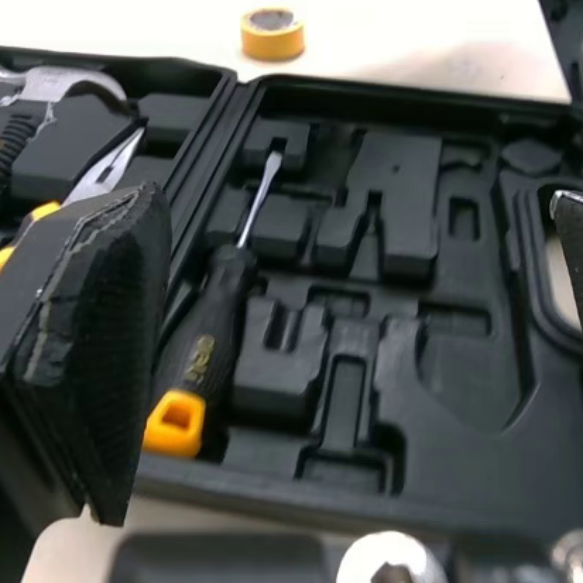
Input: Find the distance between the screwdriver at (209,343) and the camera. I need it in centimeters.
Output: 19.1 cm, roughly.
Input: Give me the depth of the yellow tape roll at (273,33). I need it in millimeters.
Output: Depth: 389 mm.
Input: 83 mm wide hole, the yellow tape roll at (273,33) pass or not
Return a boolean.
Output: true
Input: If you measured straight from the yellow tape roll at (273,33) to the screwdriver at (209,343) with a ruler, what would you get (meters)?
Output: Roughly 0.269 m in a straight line.
